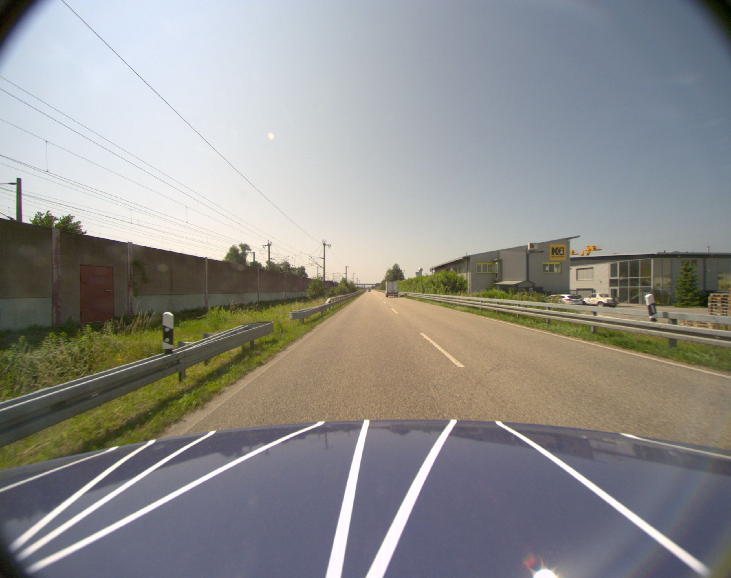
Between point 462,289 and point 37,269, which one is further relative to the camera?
point 462,289

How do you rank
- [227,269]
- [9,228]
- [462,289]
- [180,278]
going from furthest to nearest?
[462,289] → [227,269] → [180,278] → [9,228]

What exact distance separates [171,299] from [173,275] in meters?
1.23

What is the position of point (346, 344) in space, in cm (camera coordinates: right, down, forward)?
(-63, 163, 800)

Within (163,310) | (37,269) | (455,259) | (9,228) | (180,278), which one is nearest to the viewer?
(9,228)

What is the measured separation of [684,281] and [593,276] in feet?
33.4

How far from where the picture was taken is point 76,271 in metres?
8.84

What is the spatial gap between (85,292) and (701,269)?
57.1 m

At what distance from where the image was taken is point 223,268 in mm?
17568

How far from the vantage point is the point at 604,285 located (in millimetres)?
38108

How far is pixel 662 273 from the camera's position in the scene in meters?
32.1

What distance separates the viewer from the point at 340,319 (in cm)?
1468

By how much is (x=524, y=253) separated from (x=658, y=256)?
17.6 m

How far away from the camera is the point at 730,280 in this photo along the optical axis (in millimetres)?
26754

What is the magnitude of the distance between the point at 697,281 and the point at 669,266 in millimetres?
4177

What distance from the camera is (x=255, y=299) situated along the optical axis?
73.8 feet

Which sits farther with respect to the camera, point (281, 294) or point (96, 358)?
point (281, 294)

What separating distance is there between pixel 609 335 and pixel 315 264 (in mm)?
54882

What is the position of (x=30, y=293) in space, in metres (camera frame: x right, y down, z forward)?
(-9.98, 0.06, 7.60)

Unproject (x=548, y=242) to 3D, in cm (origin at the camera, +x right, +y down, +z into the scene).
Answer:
(2265, -618, 3204)

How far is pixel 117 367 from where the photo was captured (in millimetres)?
5376

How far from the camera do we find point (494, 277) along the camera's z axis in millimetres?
32079
